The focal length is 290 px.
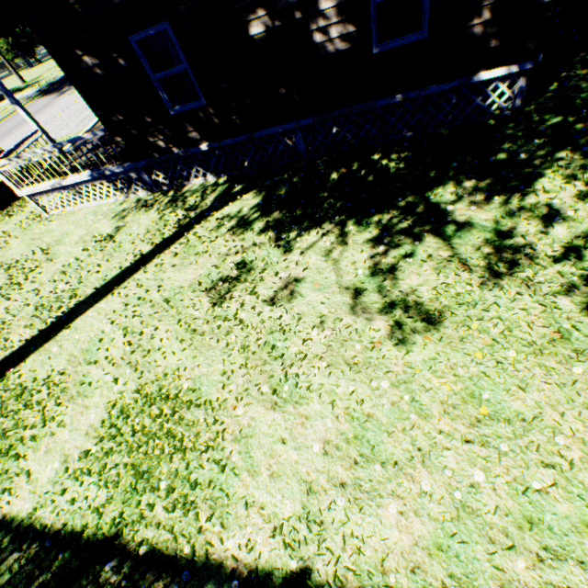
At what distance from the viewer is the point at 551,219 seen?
4.82 meters

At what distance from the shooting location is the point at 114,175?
30.7ft

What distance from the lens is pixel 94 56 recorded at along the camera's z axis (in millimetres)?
6699

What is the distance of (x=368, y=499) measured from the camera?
10.8ft

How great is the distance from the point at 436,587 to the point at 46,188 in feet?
44.2

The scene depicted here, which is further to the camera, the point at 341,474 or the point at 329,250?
the point at 329,250

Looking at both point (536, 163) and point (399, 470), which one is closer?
point (399, 470)

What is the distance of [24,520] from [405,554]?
17.3 ft

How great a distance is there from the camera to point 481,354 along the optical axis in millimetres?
3854

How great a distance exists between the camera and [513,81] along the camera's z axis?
629cm

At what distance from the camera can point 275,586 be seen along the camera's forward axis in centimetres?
309

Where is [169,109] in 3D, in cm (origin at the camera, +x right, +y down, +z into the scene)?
(-315, -466, 744)

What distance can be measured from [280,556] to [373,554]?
1.00 metres

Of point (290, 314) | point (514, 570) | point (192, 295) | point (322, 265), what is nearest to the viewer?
point (514, 570)

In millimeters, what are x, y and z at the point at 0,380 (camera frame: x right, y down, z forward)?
(-6197, 1833, 6207)

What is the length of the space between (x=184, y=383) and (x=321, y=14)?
290 inches

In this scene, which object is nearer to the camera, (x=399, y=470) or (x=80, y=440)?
(x=399, y=470)

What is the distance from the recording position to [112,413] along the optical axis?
4.91m

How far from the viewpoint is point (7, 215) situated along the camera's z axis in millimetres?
12312

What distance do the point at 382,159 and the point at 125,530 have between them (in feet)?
27.4

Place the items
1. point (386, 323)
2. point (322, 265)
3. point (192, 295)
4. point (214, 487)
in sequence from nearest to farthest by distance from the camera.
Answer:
point (214, 487) → point (386, 323) → point (322, 265) → point (192, 295)

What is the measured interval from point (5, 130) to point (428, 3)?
3496 centimetres

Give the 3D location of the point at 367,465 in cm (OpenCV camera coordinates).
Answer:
(88, 204, 350)
